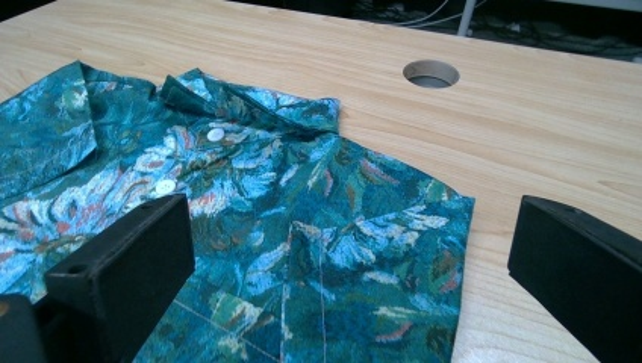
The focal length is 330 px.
Quick one: the point at (247,268) or the point at (345,38), which is farther out from the camera?
Answer: The point at (345,38).
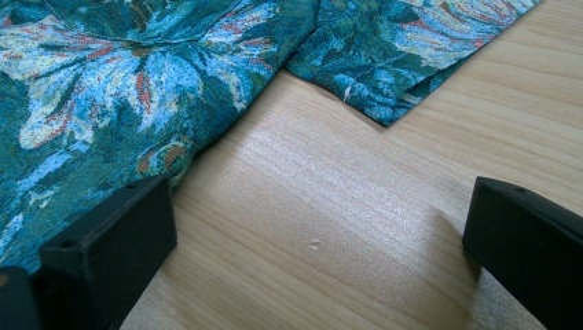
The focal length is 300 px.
Quick one: the point at (282,37) or the point at (528,228), which is farther out from the camera?
Answer: The point at (282,37).
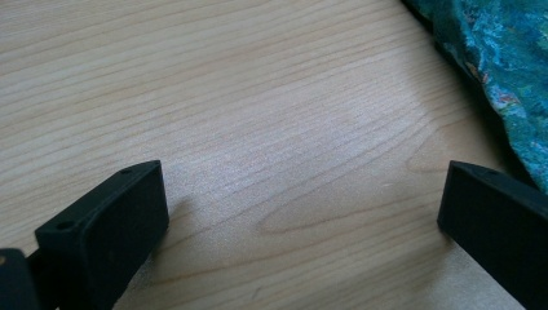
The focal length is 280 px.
Quick one: the point at (29,21) or the point at (288,248), which is farther out from the camera?
Answer: The point at (29,21).
